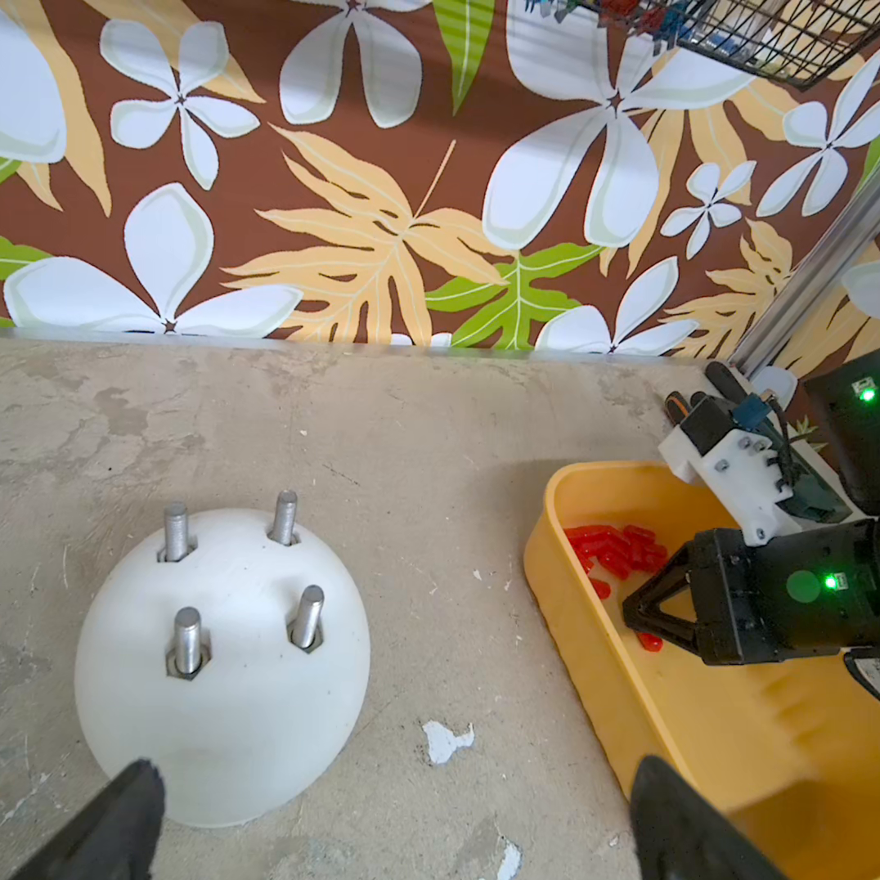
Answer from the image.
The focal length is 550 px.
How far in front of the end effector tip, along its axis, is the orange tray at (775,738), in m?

Around 0.185 m

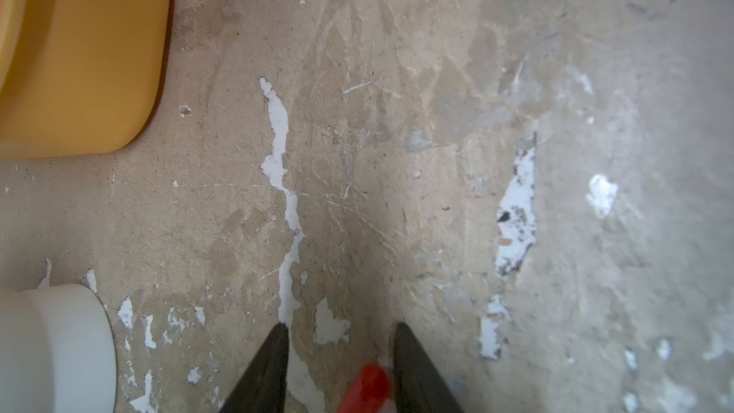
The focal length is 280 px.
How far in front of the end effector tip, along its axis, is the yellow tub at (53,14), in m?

Around 0.070 m

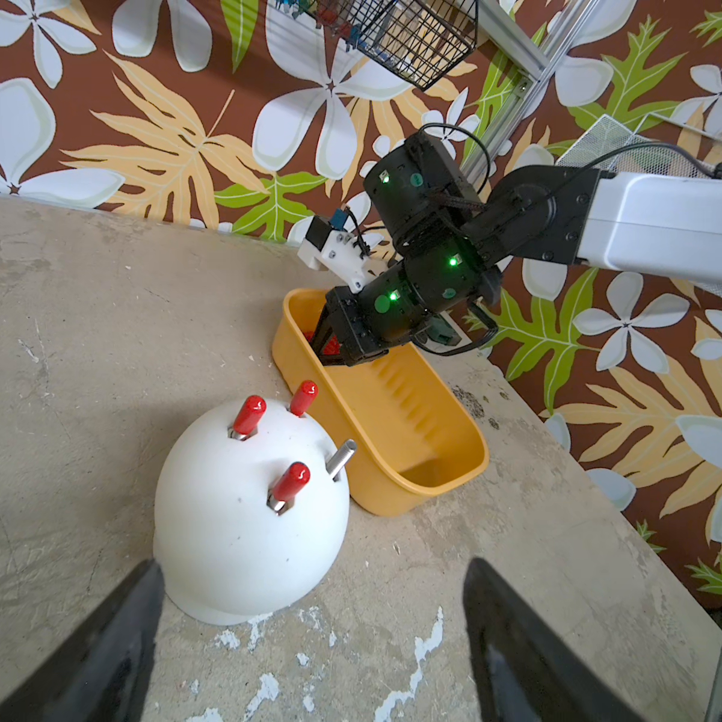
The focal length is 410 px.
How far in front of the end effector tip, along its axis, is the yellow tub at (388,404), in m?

Around 0.350 m

